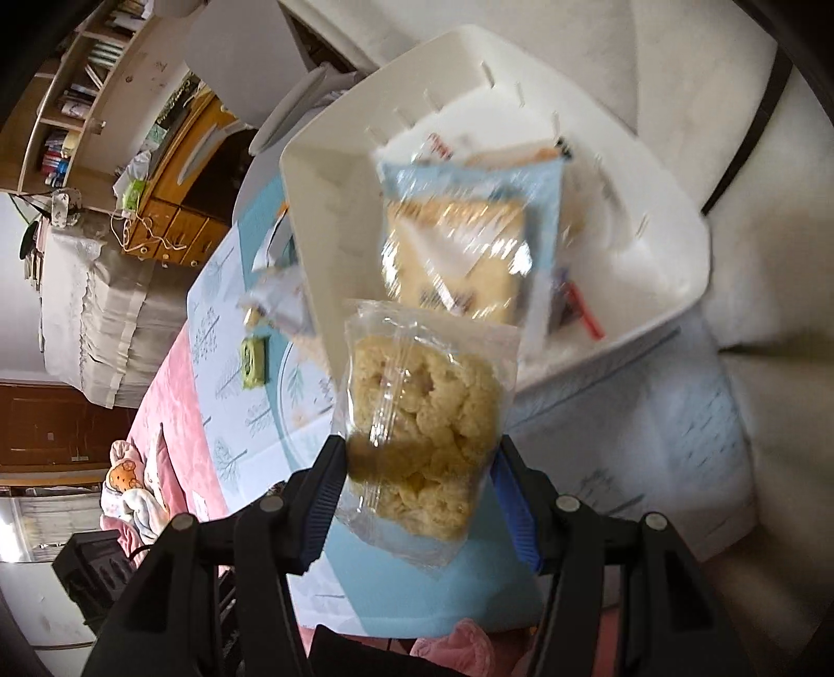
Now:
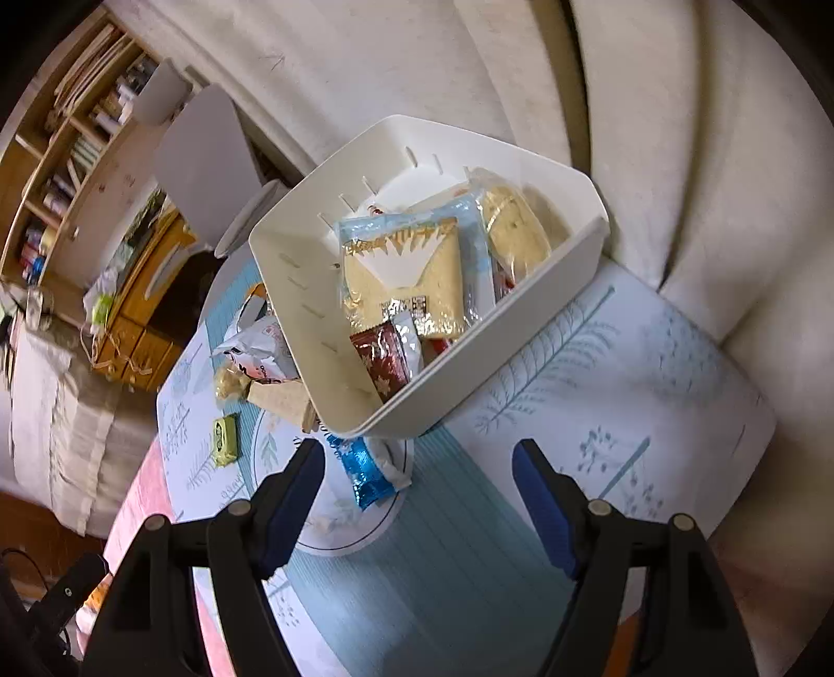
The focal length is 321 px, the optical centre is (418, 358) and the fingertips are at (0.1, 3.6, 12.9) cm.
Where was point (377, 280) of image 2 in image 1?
[419, 260]
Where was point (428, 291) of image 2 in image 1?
[477, 286]
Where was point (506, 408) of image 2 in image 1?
[528, 421]
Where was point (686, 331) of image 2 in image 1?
[725, 411]
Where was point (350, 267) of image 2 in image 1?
[393, 224]
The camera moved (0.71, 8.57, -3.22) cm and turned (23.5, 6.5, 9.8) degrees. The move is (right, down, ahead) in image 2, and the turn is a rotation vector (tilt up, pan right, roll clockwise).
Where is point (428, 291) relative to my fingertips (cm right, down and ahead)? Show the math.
Same point in image 1: (477, 286)
Lens distortion: small
With the camera's turn undone = (477, 286) rotated by (-23.5, -6.5, -9.8) degrees = (438, 413)
Shift in y = 413 − 291 = 122 px
Pixels from centre = 413 − 358 = 55 px
Depth = (focal length × move down − pixels from centre × move ahead) ÷ shift = (321 × 8.57 − 55 × (-3.22)) ÷ 122 = (2750.97 − (-177.1)) ÷ 122 = 2928.07 ÷ 122 = 24.0 cm
Right of the camera = (x − centre x) × depth ÷ focal length = (428 − 418) × 24.0 ÷ 321 = 0.7 cm
Down from the camera = (y − centre y) × depth ÷ focal length = (291 − 358) × 24.0 ÷ 321 = -5.0 cm
Offset = (right, down, depth) − fingertips = (0.7, -5.0, 24.0) − (0.1, 3.6, 12.9) = (0.6, -8.6, 11.1) cm
Between the fingers? no
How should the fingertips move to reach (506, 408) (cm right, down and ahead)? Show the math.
Same point in image 1: (528, 421)
Lens distortion: small
With the camera's turn undone = (528, 421) rotated by (-23.5, -6.5, -9.8) degrees = (526, 552)
Shift in y = 552 − 408 = 144 px
Pixels from centre = 552 − 358 = 194 px
Depth = (focal length × move down − pixels from centre × move ahead) ÷ shift = (321 × 8.57 − 194 × (-3.22)) ÷ 144 = (2750.97 − (-624.68)) ÷ 144 = 3375.65 ÷ 144 = 23.4 cm
Right of the camera ≈ 6.7 cm
Down from the camera ≈ 3.8 cm
Offset = (right, down, depth) − fingertips = (6.7, 3.8, 23.4) − (0.1, 3.6, 12.9) = (6.6, 0.2, 10.5) cm
Between the fingers? no
